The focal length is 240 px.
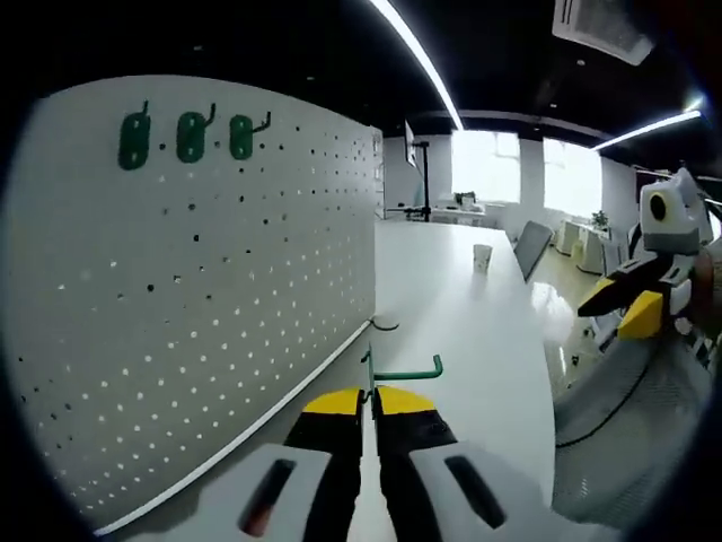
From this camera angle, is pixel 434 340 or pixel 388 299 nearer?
pixel 434 340

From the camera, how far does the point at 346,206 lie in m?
0.341

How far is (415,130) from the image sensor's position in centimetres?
508.8

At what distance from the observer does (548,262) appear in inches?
133.30

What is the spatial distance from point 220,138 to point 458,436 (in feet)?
1.270

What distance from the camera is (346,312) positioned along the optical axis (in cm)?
39.1

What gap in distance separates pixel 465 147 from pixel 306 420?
6163mm

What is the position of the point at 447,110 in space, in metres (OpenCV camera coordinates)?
(1.716, -3.442, 3.881)

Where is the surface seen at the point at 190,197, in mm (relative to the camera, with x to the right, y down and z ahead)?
(-136, -61, 142)

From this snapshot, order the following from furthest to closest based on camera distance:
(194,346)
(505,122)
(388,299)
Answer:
(505,122) → (388,299) → (194,346)

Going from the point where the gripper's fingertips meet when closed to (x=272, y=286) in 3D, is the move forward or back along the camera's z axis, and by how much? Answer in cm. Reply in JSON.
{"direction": "forward", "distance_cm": 11.6}

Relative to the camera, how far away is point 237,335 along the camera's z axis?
205 mm

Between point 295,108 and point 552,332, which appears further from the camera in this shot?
point 552,332

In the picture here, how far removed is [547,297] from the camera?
2.164 metres

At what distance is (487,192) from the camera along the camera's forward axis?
485.5 centimetres

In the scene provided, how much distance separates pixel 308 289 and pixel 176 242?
17.7 cm

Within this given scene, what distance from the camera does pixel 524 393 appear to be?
257 millimetres

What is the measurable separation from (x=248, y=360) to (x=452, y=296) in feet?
1.630

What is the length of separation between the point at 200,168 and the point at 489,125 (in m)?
6.168

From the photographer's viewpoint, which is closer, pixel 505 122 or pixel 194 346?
pixel 194 346

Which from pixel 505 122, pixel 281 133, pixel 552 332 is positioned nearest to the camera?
pixel 281 133

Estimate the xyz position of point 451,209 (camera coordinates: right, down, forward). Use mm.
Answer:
(1412, -1075, 3600)

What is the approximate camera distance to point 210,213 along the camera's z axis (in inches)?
6.41

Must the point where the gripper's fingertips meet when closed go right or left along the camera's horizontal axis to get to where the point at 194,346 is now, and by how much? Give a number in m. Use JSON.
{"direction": "left", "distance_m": 0.145}

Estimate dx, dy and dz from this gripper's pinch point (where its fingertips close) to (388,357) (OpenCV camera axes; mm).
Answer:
(41, 82, 247)

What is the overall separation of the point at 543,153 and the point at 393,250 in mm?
5789

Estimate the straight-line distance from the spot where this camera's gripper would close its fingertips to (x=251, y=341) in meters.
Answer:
0.151
